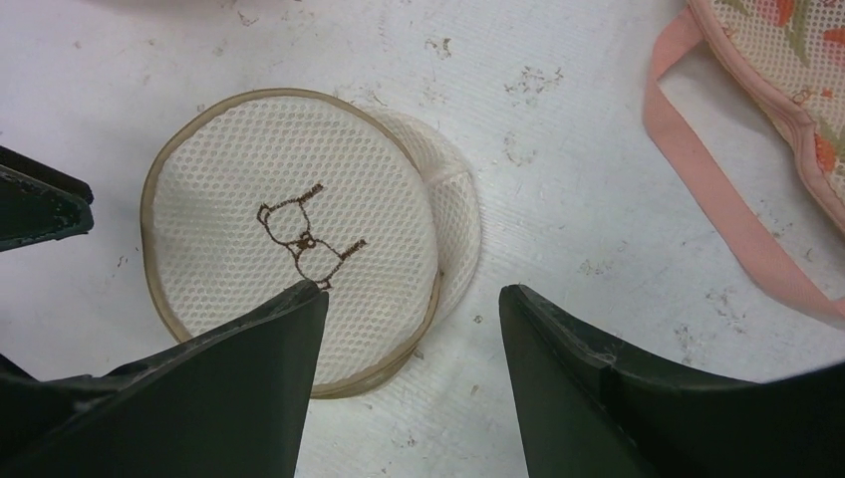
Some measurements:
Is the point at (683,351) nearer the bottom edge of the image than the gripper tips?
Yes.
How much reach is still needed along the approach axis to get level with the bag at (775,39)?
0.144 m.
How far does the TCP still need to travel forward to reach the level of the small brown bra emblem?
0.066 m.
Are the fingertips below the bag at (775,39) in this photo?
Yes.
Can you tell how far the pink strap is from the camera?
0.239 m.
